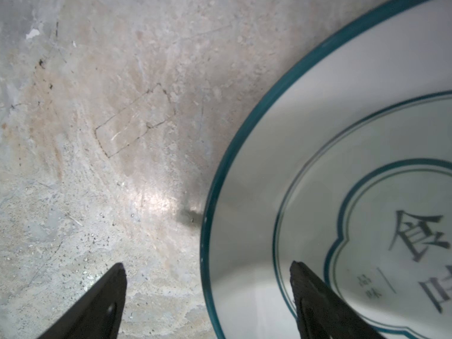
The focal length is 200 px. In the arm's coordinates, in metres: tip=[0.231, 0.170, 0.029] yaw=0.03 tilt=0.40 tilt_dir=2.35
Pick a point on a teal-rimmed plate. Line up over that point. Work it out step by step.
Teal-rimmed plate: at (347, 184)
Where the gripper would land: (206, 270)
Error right in the image ≈ 0.062 m
Error up in the image ≈ 0.038 m
Image right, in the arm's axes = (cos(yaw), sin(yaw)) = (cos(0.03), sin(0.03)) = (1.000, 0.030)
Image up, in the arm's axes = (-sin(yaw), cos(yaw)) = (-0.030, 1.000)
Move = error right × image right + error up × image up = 0.062 × (1.000, 0.030) + 0.038 × (-0.030, 1.000) = (0.061, 0.040) m
Target = tip + move = (0.231, 0.170) + (0.061, 0.040) = (0.292, 0.210) m
Length of the move = √(0.061² + 0.040²) = 0.073 m
Lined up already (within 0.02 m)? 0.073 ≥ 0.02, so no
